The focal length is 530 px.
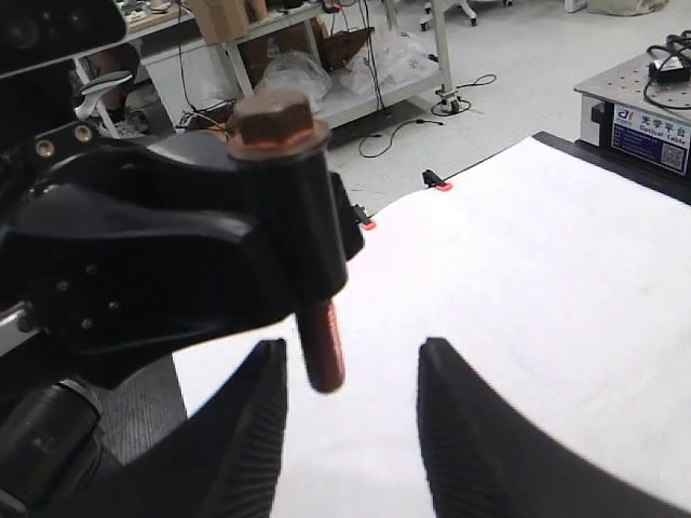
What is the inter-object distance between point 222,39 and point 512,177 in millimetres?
1603

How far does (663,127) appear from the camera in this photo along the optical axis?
0.691 meters

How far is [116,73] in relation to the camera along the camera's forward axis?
203.6cm

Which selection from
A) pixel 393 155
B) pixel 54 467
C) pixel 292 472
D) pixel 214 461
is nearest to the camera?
pixel 214 461

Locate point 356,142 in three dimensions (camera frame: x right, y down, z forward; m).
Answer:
(0.031, -0.442, 2.503)

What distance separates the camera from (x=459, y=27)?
3.431 m

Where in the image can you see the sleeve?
[297, 216]

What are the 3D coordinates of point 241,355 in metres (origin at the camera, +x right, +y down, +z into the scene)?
(-0.120, 0.132, 0.585)

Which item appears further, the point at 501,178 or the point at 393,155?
the point at 393,155

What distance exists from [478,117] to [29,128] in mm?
2415

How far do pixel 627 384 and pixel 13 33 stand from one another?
1.585ft

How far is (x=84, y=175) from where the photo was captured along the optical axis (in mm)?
142

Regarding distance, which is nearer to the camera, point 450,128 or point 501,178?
point 501,178

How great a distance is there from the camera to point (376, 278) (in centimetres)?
63.7

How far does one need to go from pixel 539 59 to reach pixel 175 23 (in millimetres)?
1806

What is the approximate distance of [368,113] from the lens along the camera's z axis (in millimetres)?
2701

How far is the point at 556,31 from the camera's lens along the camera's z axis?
2.986 m

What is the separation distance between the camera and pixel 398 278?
628mm
